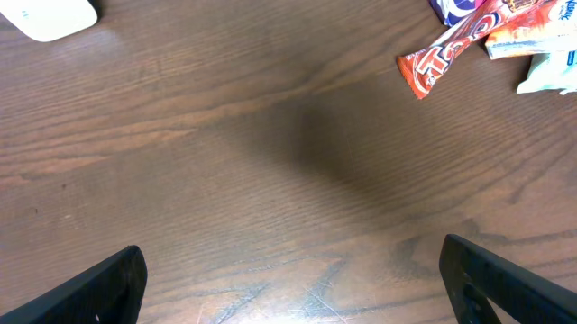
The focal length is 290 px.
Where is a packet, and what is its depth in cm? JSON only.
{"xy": [552, 76], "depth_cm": 29.6}
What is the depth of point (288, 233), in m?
0.30
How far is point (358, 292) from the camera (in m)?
0.28
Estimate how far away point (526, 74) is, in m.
0.33
